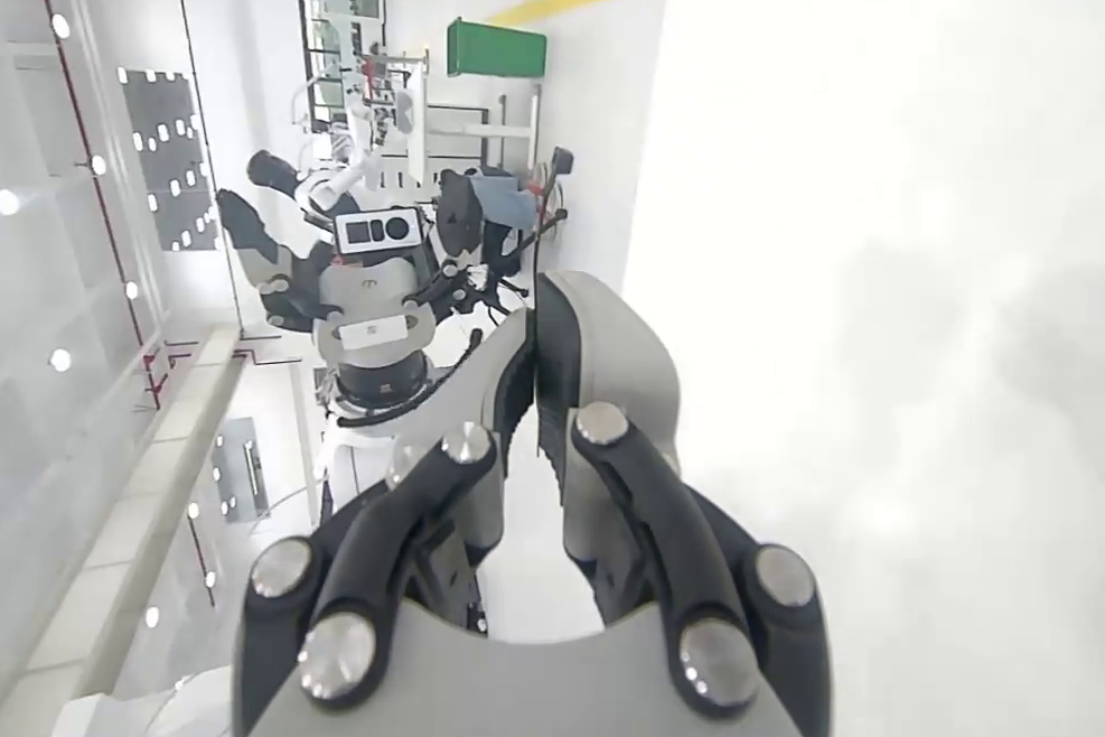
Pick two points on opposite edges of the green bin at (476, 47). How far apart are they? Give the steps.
Actual span ~ 48.9 cm
Edges: (446, 47), (545, 50)
Span in pixels = sqrt((545 - 446)**2 + (50 - 47)**2) = 99 px
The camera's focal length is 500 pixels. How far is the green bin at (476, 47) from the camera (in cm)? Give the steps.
Depth = focal length * actual span / span in pixels = 500 * 48.9 / 99 = 247.0 cm
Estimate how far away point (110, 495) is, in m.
5.265
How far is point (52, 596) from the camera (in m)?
4.463
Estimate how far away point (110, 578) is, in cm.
464.1
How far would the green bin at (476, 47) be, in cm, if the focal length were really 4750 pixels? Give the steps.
Depth = focal length * actual span / span in pixels = 4750 * 48.9 / 99 = 2346.2 cm
